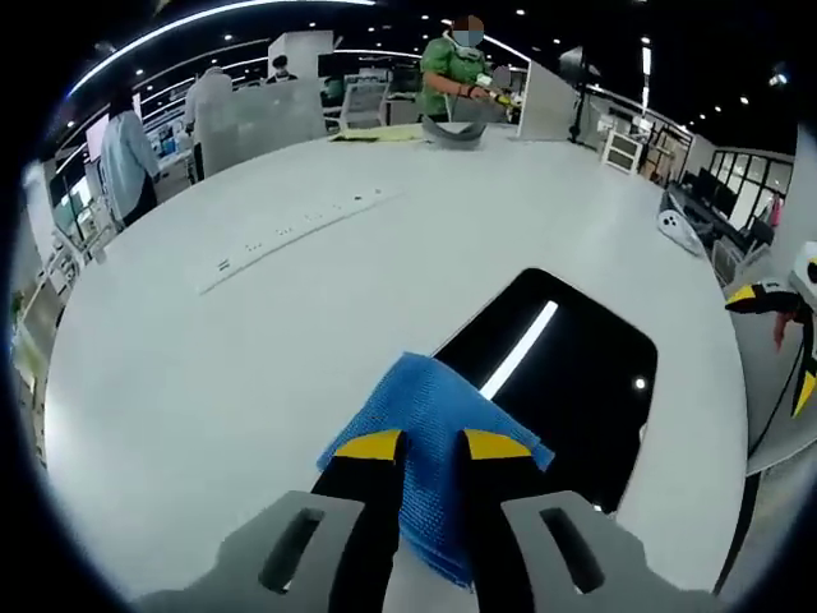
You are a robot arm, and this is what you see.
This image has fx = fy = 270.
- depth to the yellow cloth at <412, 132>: 29.2 in
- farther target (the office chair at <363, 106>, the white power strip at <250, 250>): The office chair
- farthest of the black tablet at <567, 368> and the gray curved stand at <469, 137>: The gray curved stand
